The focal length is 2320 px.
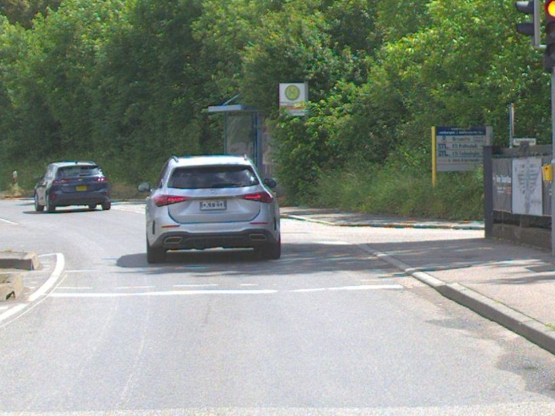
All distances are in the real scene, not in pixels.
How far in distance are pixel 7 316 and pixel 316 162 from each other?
42816 millimetres

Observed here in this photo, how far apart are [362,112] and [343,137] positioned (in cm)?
104

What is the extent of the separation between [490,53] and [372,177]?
7.81 meters

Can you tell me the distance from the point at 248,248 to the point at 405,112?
106 ft

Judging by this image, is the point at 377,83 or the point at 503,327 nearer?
the point at 503,327

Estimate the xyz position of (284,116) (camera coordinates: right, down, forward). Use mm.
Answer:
(215, -2603, 66209)

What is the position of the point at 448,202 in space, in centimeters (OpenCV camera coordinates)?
(402, -14, 5466)

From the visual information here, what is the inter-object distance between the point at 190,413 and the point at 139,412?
328 millimetres

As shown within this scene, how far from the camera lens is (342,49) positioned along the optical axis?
65.6 metres

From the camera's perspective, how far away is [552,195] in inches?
1257

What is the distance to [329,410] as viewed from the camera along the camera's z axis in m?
13.6

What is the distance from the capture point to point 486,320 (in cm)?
2036

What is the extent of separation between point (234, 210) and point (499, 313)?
31.4 ft

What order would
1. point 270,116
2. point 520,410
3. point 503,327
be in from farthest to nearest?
1. point 270,116
2. point 503,327
3. point 520,410

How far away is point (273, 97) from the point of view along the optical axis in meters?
66.0

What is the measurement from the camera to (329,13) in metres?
67.4

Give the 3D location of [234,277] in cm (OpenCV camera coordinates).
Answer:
(-51, 83, 2789)

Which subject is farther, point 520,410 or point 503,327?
point 503,327

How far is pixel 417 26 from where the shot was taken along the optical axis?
195 feet

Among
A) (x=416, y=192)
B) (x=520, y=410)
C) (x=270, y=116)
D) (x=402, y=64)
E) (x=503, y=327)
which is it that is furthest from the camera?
(x=270, y=116)

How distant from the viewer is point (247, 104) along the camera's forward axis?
71647 millimetres

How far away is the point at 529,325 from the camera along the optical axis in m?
18.8

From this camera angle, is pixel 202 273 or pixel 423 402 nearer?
pixel 423 402
